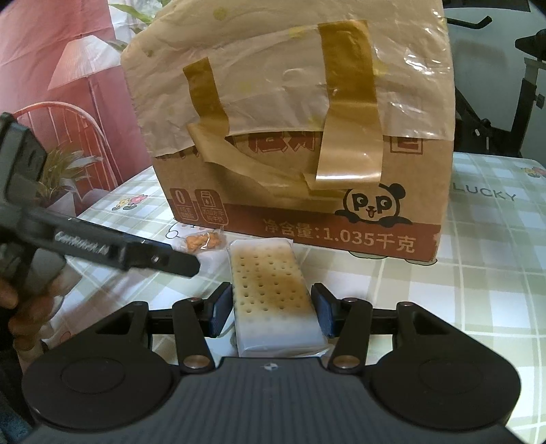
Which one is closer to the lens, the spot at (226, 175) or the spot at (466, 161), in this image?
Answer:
The spot at (226, 175)
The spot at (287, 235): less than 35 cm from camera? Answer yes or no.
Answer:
Yes
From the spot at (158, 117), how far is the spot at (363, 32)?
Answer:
About 19.0 cm
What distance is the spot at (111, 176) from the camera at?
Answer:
About 56.2 cm
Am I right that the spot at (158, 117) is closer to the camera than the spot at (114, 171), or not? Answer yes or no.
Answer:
Yes
